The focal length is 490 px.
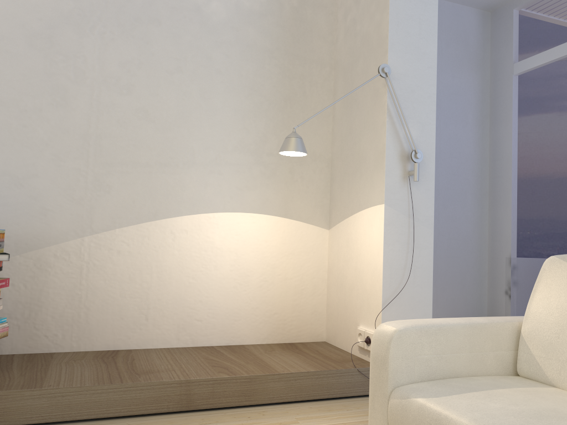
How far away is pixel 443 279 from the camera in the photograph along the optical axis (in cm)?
527

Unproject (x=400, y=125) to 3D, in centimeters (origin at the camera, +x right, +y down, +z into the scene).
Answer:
(69, -51, 290)

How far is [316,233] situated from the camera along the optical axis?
3.45 metres

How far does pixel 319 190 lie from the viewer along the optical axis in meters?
3.47

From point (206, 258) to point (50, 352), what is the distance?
1038 millimetres

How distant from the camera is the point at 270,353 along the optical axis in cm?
301

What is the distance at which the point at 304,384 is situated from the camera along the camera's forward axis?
261 centimetres

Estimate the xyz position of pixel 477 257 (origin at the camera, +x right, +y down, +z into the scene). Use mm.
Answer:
(2145, 500, 5442)

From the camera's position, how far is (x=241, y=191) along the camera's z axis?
3268 mm

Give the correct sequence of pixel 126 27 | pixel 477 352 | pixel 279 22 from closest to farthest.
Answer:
pixel 477 352 < pixel 126 27 < pixel 279 22

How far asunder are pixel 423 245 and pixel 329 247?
0.75 metres

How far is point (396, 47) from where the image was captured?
2.91m

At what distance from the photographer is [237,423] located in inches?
89.5

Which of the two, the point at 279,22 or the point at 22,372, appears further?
the point at 279,22

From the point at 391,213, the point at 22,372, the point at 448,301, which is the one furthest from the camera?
the point at 448,301

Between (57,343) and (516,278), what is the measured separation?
14.6 ft

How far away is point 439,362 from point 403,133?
4.96ft

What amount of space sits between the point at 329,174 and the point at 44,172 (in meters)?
1.84

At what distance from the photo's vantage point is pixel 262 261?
3299mm

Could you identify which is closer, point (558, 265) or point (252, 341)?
point (558, 265)

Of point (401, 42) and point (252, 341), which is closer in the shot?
point (401, 42)

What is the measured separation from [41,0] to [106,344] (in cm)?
206

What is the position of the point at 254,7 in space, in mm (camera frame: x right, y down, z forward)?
(-199, -1402, 3356)
